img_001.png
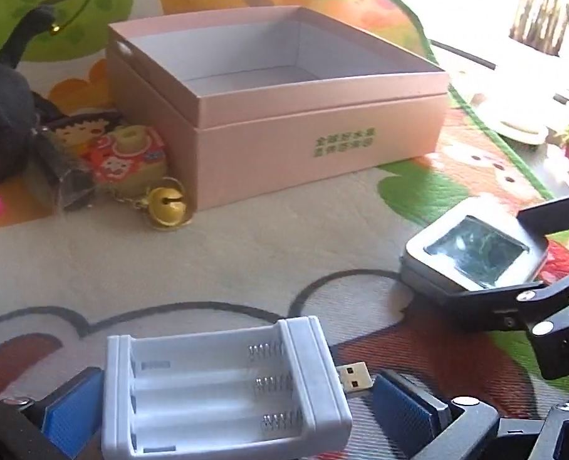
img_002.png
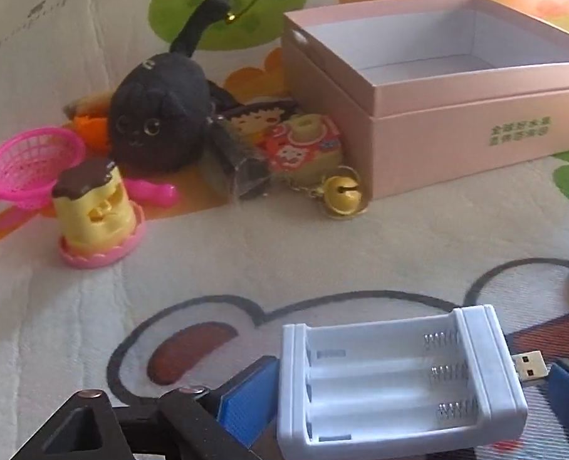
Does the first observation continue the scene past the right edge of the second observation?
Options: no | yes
yes
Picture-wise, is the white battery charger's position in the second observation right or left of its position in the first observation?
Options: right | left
right
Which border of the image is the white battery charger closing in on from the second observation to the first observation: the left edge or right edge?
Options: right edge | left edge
left edge
